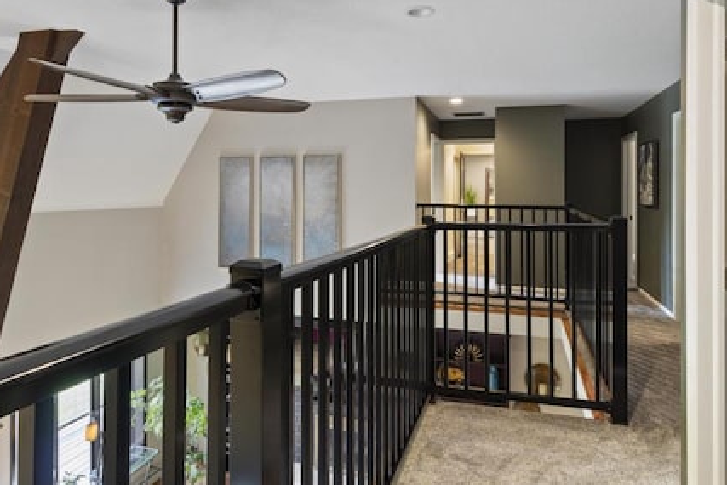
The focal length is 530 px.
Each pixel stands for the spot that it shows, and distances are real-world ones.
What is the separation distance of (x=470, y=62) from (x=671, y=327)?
3.07 metres

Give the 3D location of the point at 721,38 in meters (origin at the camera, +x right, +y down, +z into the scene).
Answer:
(1.10, -0.63, 1.62)

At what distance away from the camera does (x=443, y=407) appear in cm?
290

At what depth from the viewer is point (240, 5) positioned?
300 cm

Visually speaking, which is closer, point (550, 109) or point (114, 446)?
point (114, 446)

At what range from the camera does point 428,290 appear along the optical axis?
2.88 m

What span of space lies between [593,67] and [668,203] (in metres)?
1.87

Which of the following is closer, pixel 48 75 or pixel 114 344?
pixel 114 344

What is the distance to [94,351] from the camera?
62 centimetres

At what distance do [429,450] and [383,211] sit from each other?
3926 millimetres

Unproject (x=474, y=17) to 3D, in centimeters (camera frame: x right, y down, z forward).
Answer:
(69, -141, 325)

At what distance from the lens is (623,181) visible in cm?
728

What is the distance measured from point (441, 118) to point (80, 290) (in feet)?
17.0

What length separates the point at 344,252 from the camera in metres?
1.57

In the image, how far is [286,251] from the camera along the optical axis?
6.46 metres

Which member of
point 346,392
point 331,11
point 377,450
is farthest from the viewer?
point 331,11

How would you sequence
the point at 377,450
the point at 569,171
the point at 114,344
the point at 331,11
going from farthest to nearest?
the point at 569,171
the point at 331,11
the point at 377,450
the point at 114,344

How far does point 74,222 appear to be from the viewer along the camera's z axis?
222 inches

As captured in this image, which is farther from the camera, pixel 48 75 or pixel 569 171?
pixel 569 171

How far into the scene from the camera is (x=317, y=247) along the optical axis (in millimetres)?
6363

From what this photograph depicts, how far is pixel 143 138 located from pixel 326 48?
2864mm

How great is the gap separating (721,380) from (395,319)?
1094 millimetres

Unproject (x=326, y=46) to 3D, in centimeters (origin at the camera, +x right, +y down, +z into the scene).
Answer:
(-29, -149, 390)
